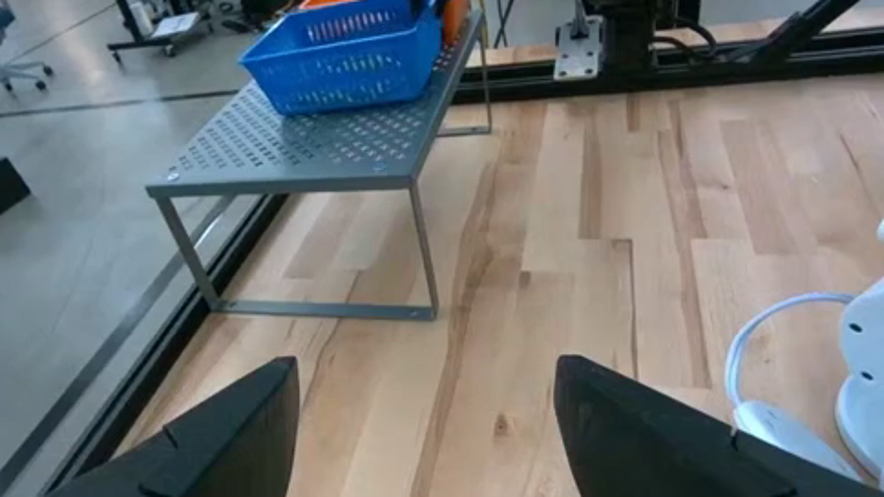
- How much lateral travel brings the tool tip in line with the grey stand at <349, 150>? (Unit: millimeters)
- 32 millimeters to the left
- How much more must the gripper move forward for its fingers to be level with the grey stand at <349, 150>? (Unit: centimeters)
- 33.4 centimeters
